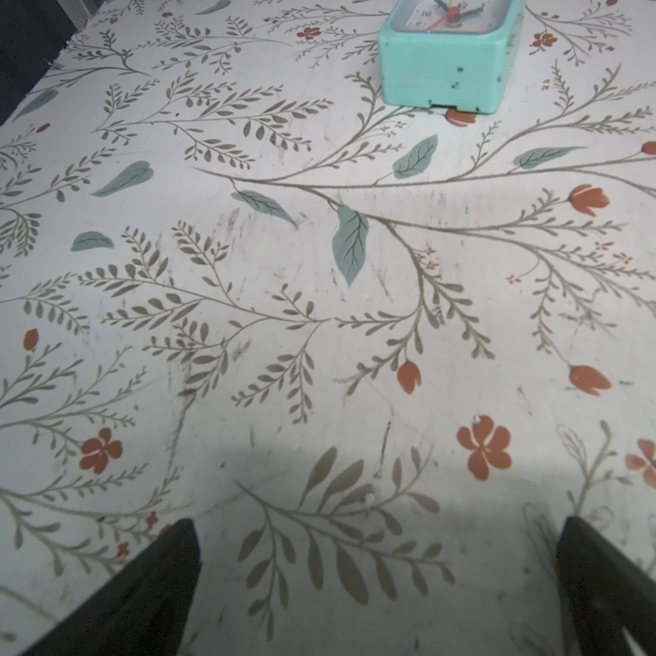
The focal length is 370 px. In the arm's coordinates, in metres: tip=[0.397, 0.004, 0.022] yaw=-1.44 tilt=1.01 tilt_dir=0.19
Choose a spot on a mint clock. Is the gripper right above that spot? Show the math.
Mint clock: at (448, 56)
Spot straight below the gripper: (379, 536)
Offset right in the image ~ 0.036 m
Offset up in the image ~ 0.175 m
Image right, in the arm's axes = (cos(yaw), sin(yaw)) = (cos(-1.44), sin(-1.44)) = (0.130, -0.991)
Image up, in the arm's axes = (-sin(yaw), cos(yaw)) = (0.991, 0.130)
Move = offset right * image right + offset up * image up = 0.036 * (0.130, -0.991) + 0.175 * (0.991, 0.130) = (0.178, -0.013) m
Target = tip + move = (0.397, 0.004) + (0.178, -0.013) = (0.575, -0.009) m
Distance to move = sqrt(0.178**2 + (-0.013)**2) = 0.178 m
Lined up (within 0.02 m)? 0.178 >= 0.02, so no
